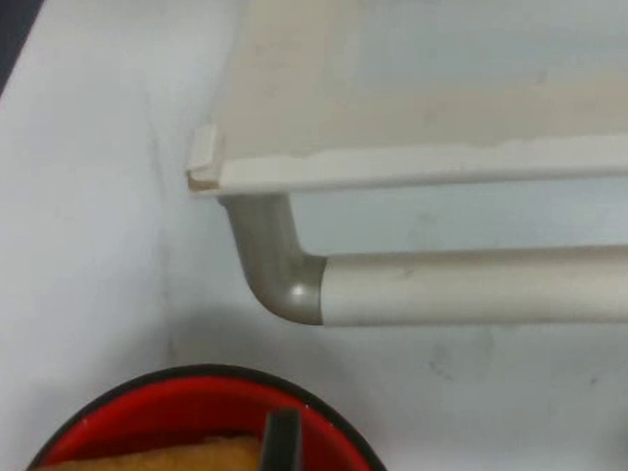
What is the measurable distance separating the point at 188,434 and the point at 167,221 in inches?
3.99

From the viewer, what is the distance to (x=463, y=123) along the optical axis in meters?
0.209

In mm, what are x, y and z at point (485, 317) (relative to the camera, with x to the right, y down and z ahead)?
(47, 22, 230)

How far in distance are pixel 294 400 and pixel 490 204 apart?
0.398 ft

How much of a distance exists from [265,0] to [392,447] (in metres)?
0.177

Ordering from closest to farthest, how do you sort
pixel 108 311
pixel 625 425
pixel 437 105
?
1. pixel 437 105
2. pixel 625 425
3. pixel 108 311

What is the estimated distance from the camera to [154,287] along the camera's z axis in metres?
0.379

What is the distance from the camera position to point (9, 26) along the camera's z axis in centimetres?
44.4

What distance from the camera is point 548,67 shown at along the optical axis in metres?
0.364

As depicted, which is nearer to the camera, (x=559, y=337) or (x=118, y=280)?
(x=559, y=337)

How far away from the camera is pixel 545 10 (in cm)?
37.1

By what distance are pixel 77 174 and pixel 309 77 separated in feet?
0.663

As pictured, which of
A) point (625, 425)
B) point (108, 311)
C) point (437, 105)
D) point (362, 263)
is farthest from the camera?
point (108, 311)

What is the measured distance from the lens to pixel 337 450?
291mm

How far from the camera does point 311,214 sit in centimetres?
37.2

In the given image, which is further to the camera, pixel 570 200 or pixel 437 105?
pixel 570 200

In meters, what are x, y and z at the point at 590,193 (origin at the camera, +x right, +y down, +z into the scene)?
(0.112, -0.017, 0.344)

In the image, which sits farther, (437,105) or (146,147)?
(146,147)

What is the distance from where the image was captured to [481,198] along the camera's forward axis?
0.355 meters

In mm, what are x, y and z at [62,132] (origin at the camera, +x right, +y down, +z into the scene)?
(-118, -48, 413)

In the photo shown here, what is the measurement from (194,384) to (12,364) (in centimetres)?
11.9

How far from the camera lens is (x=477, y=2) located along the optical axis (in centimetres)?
38.0

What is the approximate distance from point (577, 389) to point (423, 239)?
8.6 centimetres
